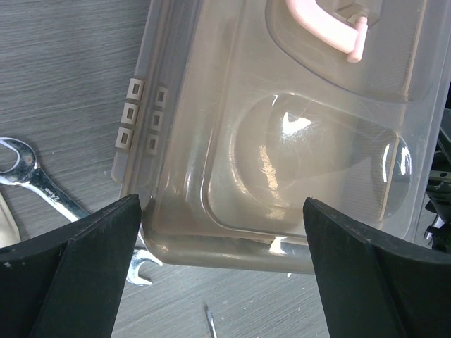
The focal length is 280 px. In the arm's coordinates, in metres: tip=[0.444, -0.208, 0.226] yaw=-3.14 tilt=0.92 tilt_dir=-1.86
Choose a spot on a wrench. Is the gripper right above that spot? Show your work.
Wrench: pixel (27, 174)
Going straight down, the gripper lands at: (164, 181)
Error right in the image ≈ -0.141 m
Error up in the image ≈ 0.009 m
Image right, in the arm's axes = (cos(yaw), sin(yaw)) = (cos(-3.14), sin(-3.14)) = (-1.000, -0.002)
Image up, in the arm's axes = (-sin(yaw), cos(yaw)) = (0.002, -1.000)
Move = error right * image right + error up * image up = -0.141 * (-1.000, -0.002) + 0.009 * (0.002, -1.000) = (0.141, -0.009) m
New position = tip + move = (0.444, -0.208) + (0.141, -0.009) = (0.585, -0.217) m
Length of the move = sqrt(0.141^2 + (-0.009)^2) = 0.141 m
Lined up (within 0.02 m)? 0.141 >= 0.02, so no
